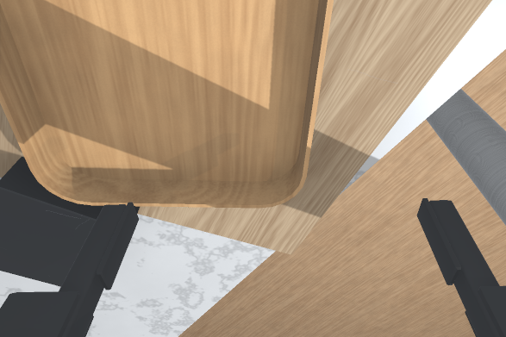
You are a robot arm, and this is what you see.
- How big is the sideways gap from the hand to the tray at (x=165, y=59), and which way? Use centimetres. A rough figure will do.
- For the fingers to line up with the tray at (x=165, y=59), the hand should shift 7 cm left.
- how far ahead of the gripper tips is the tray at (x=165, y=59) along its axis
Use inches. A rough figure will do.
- The gripper's remaining advance to be level with the tray at (x=165, y=59) is 4 in.
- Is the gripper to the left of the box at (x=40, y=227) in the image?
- no
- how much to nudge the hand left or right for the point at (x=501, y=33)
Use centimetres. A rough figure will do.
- I need to move sideways to line up with the point at (x=501, y=33), and the move is 14 cm right.
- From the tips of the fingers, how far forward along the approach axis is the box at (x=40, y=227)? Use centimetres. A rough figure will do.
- Counting only the direction the gripper points, the box at (x=40, y=227) is ahead of the jaw tips by 7 cm.
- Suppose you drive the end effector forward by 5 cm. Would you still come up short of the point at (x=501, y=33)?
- yes
